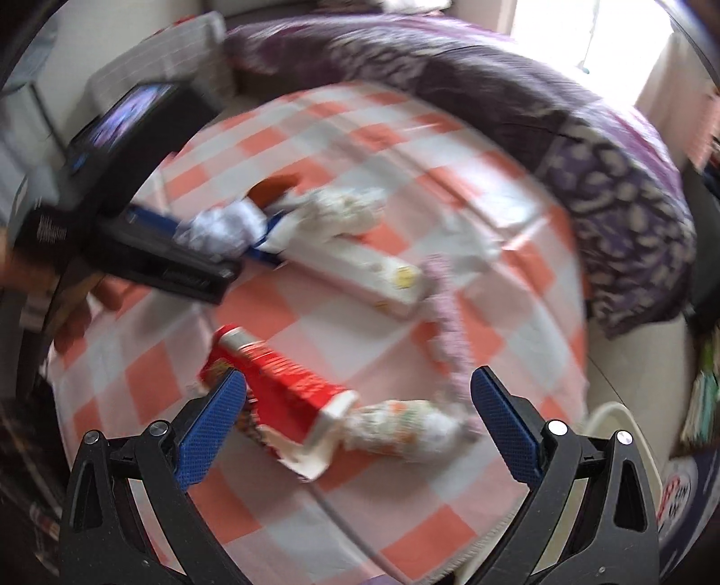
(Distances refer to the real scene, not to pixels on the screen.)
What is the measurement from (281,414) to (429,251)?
168mm

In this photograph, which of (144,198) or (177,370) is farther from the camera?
(144,198)

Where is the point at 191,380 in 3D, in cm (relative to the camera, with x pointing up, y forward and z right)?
(-6.5, 17.4, -12.7)

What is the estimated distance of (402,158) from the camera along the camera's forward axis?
0.27 metres

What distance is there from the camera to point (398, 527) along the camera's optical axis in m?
0.13

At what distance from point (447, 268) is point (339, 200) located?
99 mm

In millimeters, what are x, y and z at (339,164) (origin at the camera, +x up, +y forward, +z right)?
(142, 281, -23)

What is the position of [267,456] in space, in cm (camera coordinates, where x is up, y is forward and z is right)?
(-10.7, 15.3, -6.1)

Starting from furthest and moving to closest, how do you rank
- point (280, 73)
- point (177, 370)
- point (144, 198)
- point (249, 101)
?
point (249, 101) → point (280, 73) → point (144, 198) → point (177, 370)

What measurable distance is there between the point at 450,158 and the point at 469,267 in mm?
154

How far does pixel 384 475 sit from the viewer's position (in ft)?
0.49

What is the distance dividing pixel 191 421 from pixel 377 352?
0.14 meters

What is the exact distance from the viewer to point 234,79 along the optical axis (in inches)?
36.29

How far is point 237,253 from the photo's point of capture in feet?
0.67

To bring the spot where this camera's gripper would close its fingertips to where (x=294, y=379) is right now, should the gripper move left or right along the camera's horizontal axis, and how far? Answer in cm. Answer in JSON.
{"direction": "left", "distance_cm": 3.7}

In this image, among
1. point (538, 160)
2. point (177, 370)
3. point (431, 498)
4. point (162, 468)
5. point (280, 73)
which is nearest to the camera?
point (162, 468)

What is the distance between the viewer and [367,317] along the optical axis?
20.0 cm

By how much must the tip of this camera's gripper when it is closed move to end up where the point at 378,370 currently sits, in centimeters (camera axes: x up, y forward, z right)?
(-1.5, 5.3, 1.1)

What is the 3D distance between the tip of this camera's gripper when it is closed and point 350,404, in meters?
0.03

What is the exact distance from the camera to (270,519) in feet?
0.43

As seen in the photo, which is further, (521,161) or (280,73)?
(280,73)

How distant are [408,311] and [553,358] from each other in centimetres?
13.0

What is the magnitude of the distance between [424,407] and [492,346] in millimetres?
77

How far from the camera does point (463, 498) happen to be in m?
0.14

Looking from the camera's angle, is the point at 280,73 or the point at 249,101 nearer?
the point at 280,73

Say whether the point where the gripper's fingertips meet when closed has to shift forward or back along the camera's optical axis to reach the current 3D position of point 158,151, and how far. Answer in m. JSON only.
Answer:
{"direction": "back", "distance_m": 0.039}

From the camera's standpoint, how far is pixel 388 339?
0.19 meters
